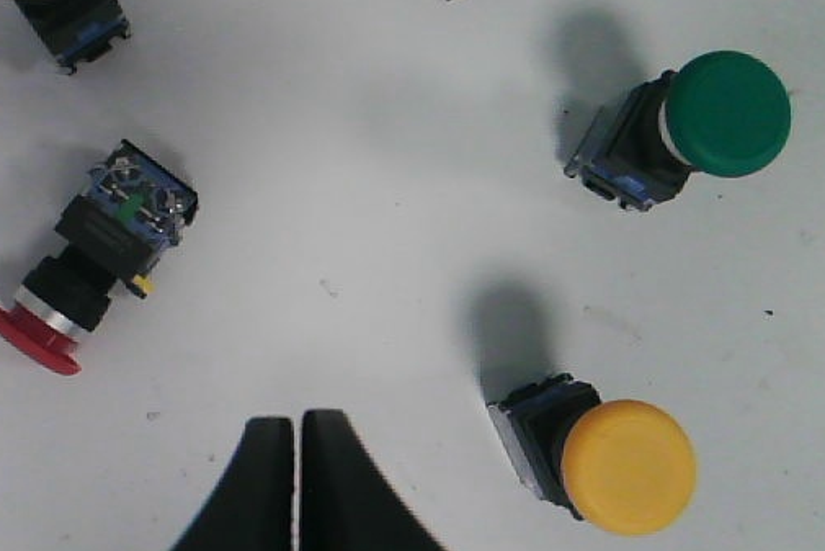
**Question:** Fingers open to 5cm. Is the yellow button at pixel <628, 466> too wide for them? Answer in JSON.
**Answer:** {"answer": false}

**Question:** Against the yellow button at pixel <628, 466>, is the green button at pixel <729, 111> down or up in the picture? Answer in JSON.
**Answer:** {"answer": "up"}

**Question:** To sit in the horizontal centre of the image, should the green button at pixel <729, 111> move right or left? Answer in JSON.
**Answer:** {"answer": "left"}

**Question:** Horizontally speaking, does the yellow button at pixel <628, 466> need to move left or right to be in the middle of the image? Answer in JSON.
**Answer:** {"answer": "left"}

